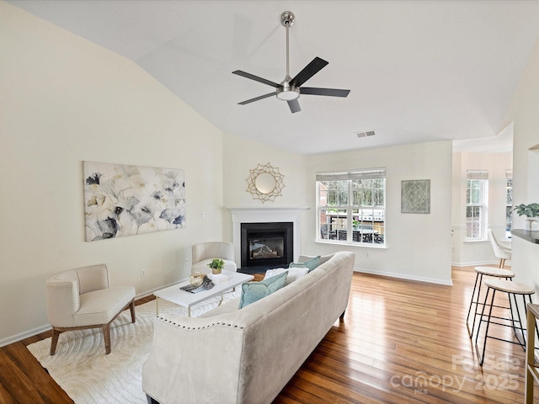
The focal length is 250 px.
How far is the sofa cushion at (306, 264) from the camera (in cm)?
255.3
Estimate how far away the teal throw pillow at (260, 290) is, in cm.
186.8
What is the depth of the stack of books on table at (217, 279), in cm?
320.3
